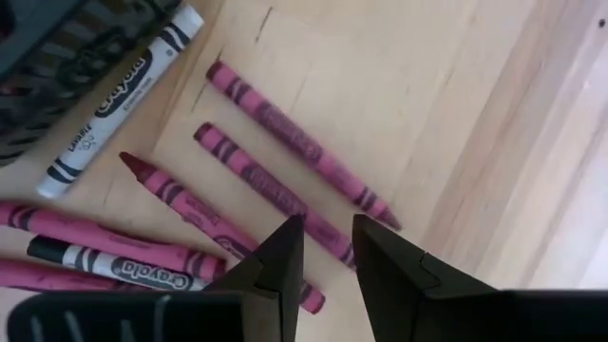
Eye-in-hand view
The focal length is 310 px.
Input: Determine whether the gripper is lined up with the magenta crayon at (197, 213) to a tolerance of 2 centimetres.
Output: no
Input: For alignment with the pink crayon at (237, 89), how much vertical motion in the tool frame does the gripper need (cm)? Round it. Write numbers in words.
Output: up by four centimetres
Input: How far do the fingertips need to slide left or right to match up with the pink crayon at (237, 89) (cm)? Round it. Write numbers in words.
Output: left by four centimetres
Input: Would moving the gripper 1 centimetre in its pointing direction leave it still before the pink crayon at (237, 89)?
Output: yes
